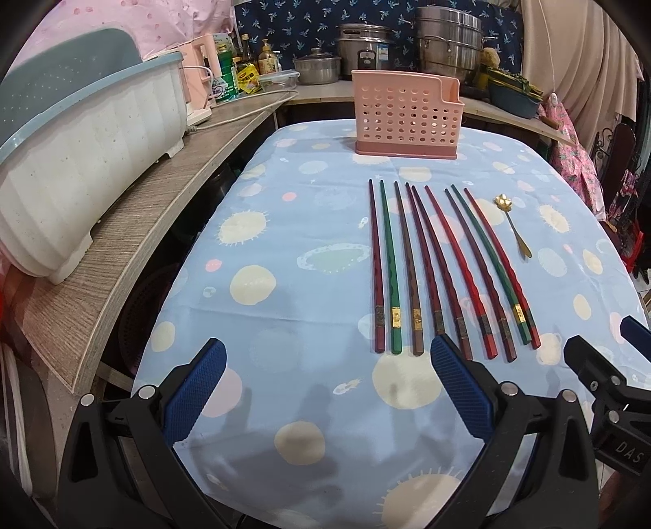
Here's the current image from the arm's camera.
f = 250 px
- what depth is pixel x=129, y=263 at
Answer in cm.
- Measured from the camera, pixel x=129, y=263 is 17.7cm away.
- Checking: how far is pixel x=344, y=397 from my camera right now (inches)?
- The camera is separated from pixel x=344, y=397 by 6.4in.
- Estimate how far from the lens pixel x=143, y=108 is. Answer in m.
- The z-distance from the camera to pixel x=143, y=108 is 0.222m.
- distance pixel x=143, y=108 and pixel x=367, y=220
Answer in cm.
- The direct distance between pixel x=143, y=108 and pixel x=367, y=220 works out to 34.4cm.
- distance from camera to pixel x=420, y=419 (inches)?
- The estimated depth of pixel x=420, y=419 from the camera is 5.6in.
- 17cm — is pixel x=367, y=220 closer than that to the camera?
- no
